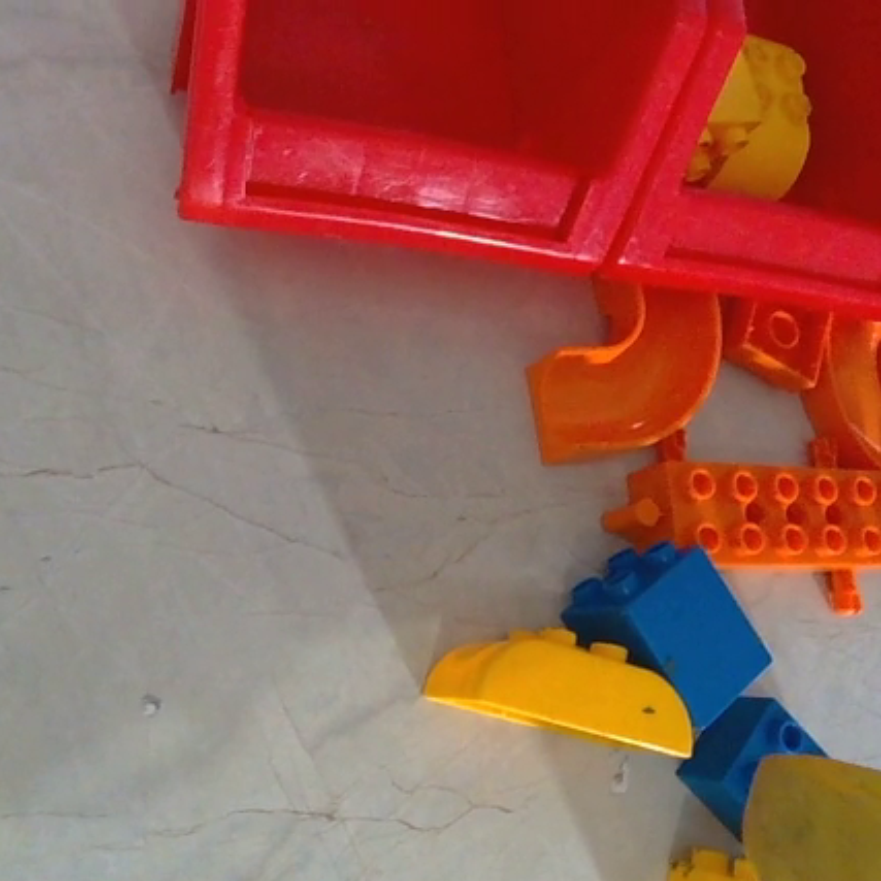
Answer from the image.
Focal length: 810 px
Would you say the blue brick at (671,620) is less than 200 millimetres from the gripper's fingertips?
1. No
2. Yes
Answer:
2. Yes
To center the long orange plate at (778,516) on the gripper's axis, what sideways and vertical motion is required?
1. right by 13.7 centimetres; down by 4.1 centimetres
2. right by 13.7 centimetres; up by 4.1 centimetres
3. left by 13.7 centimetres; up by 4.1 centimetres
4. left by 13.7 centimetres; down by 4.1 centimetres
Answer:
1. right by 13.7 centimetres; down by 4.1 centimetres
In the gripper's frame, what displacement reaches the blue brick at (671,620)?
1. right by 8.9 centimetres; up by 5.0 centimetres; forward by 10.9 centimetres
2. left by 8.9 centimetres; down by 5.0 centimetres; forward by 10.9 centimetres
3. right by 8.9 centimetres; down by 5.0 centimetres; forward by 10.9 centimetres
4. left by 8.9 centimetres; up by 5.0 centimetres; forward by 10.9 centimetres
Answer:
3. right by 8.9 centimetres; down by 5.0 centimetres; forward by 10.9 centimetres
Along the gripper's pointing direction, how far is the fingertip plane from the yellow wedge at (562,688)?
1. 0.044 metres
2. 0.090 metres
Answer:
2. 0.090 metres
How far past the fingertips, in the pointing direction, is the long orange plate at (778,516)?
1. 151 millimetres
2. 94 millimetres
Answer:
1. 151 millimetres
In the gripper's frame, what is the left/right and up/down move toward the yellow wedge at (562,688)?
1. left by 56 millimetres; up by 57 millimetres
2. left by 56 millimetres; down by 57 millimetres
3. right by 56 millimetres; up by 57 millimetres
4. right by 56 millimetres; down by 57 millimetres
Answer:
4. right by 56 millimetres; down by 57 millimetres
